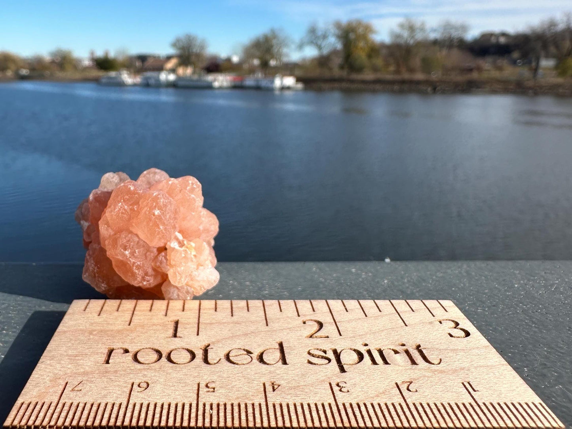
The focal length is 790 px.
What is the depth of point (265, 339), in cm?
16.1
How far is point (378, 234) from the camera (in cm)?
18.8
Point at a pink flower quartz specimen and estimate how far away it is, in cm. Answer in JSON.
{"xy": [149, 237], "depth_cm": 16.4}
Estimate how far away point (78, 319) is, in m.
0.163
